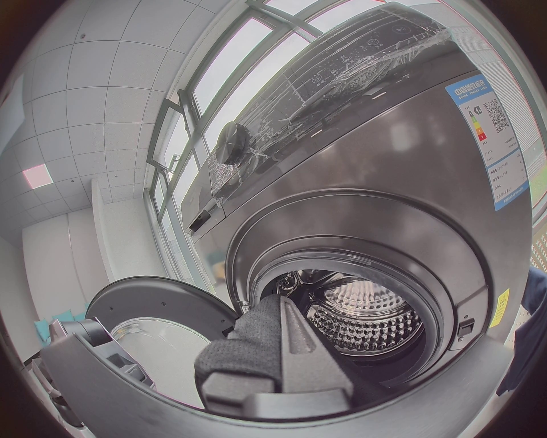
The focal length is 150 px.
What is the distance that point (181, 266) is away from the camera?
2894mm

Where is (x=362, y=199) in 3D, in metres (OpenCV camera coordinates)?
(0.080, -0.018, 0.120)

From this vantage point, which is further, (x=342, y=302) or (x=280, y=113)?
(x=342, y=302)

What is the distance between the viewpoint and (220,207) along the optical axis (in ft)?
0.783

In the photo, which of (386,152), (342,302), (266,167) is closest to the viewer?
(386,152)

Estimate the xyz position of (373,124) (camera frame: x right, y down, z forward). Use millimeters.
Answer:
(82, -78, 95)

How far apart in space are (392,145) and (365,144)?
0.022m

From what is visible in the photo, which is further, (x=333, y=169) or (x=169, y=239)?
(x=169, y=239)

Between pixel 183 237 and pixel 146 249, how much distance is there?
1.529 meters

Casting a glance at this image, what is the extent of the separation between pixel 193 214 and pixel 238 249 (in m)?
0.143

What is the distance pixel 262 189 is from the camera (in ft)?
0.592

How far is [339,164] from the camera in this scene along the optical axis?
123mm

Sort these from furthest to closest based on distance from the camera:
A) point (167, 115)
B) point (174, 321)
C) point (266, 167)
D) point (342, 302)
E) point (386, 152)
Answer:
point (167, 115), point (342, 302), point (174, 321), point (266, 167), point (386, 152)

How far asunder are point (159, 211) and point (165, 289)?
3.873 metres

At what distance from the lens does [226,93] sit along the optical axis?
1.178 metres

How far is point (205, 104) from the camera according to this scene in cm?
140.3

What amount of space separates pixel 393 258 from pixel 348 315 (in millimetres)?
429

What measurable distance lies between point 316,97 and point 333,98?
16 millimetres

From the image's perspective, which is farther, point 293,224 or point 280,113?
point 293,224

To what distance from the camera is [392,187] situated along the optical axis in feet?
0.334

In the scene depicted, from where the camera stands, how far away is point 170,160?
2152 millimetres

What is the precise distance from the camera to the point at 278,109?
13.7 cm

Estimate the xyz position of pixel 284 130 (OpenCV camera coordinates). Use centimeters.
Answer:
(1.0, -9.0, 13.7)
